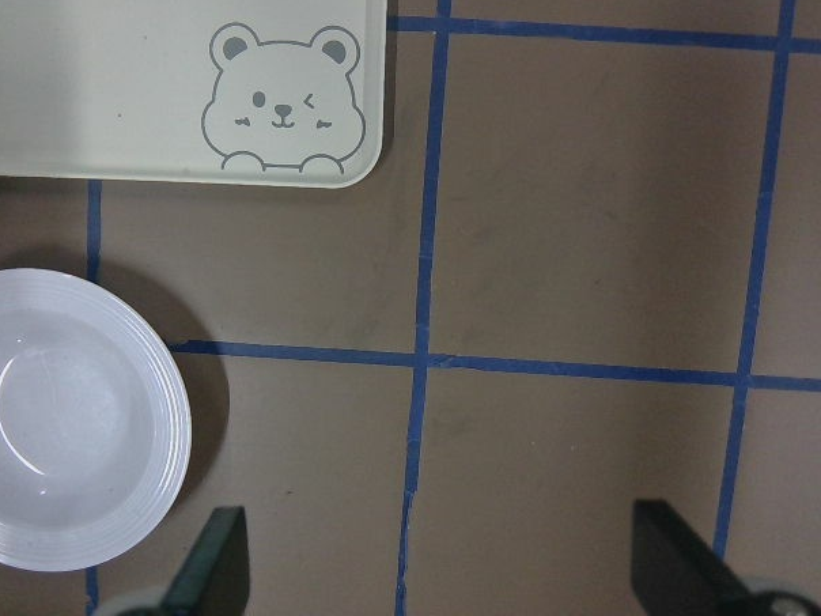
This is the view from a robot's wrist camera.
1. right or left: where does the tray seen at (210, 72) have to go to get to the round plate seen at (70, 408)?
left
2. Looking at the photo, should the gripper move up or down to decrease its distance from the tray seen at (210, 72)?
up
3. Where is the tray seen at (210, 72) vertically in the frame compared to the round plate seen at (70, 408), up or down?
up
